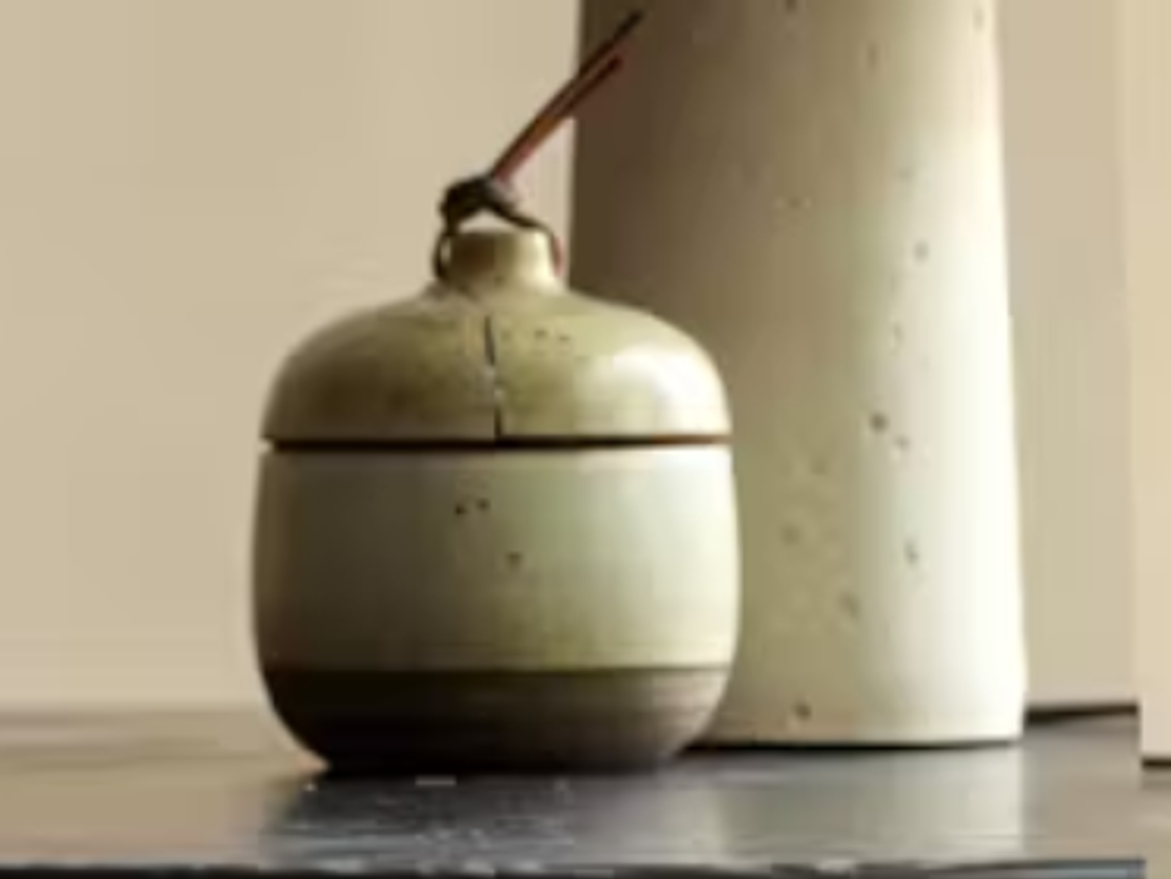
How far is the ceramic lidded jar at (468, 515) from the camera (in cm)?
279.3
